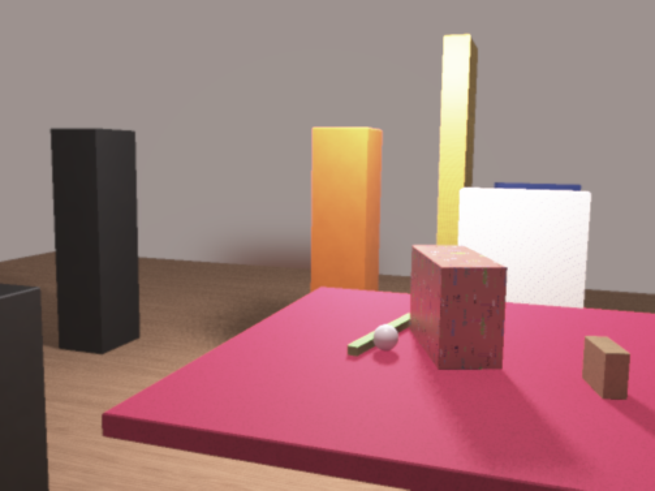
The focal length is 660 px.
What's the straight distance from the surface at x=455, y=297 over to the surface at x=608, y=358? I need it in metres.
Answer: 0.21m.
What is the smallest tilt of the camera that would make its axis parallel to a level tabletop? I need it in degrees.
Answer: 8 deg.
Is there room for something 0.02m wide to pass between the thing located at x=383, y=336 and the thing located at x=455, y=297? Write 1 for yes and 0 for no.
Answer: 1
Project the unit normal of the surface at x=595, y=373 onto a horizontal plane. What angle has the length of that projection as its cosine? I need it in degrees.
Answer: 0 deg.
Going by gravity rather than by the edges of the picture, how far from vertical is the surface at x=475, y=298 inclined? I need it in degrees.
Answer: 0 deg.
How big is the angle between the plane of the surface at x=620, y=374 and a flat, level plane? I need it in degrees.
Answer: 90 deg.
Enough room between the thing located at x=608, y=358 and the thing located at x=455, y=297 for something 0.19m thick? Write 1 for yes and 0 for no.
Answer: 0
